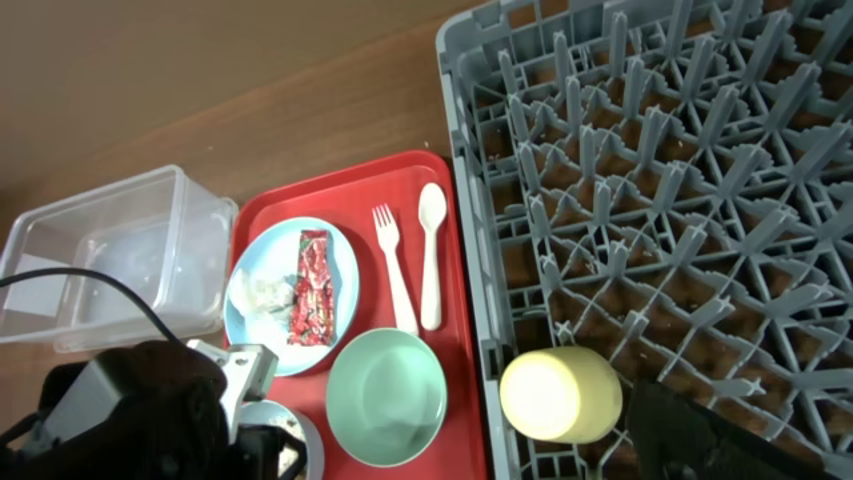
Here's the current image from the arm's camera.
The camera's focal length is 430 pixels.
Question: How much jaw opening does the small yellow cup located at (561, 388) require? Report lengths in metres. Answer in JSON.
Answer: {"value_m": 0.061}

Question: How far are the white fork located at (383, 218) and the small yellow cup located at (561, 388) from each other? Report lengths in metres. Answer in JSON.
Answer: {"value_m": 0.285}

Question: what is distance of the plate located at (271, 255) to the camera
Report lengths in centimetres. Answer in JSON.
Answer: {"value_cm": 54.4}

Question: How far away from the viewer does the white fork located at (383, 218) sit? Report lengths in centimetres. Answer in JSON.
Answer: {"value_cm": 50.0}

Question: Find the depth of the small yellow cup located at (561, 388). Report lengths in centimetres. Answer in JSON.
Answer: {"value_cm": 28.2}

